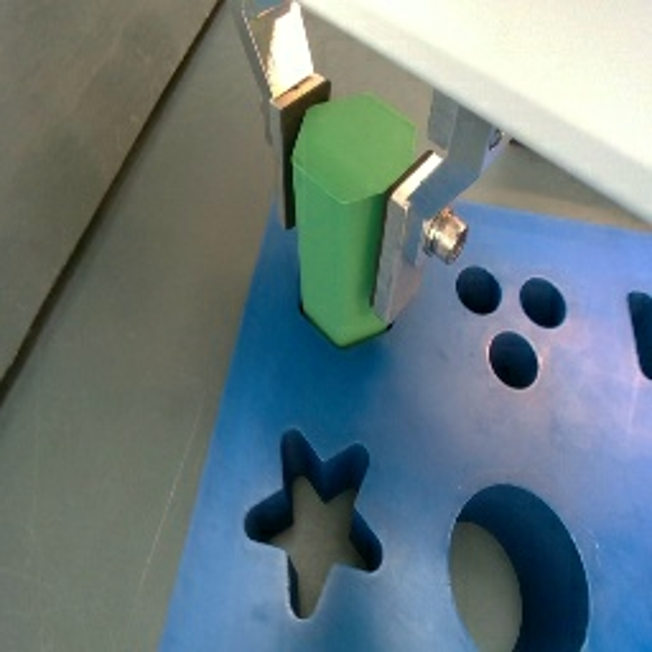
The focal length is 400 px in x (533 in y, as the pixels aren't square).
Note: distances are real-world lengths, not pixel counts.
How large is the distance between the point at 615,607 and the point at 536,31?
128mm

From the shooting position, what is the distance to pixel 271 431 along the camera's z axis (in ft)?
0.481

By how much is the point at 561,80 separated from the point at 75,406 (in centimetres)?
22.6

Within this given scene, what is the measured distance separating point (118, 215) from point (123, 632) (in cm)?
18.2

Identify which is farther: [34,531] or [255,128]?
[255,128]

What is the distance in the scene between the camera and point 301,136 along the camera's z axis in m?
0.132

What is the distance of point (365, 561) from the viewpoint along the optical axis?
0.513ft

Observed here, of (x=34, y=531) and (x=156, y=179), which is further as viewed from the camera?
(x=156, y=179)

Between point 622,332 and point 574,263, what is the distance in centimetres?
2.8

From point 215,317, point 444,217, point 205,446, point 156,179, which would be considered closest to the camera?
point 444,217

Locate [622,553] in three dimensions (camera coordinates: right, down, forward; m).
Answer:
(0.098, 0.054, 0.127)

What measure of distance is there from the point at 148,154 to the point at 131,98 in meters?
0.034

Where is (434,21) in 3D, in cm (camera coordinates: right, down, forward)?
(2.2, -4.3, 7.3)

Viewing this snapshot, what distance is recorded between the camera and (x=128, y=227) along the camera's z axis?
25.1cm

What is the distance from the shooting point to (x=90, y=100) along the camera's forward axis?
0.838 ft

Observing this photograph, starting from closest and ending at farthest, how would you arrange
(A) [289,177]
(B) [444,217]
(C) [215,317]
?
(B) [444,217], (A) [289,177], (C) [215,317]

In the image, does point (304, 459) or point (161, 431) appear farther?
point (161, 431)

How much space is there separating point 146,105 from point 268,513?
248 mm

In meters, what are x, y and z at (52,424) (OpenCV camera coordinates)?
(-0.136, 0.037, 0.202)

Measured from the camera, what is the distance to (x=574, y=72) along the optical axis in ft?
0.207

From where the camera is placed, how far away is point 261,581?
0.127 metres

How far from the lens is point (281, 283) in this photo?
17.2 centimetres

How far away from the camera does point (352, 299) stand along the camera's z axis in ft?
0.477
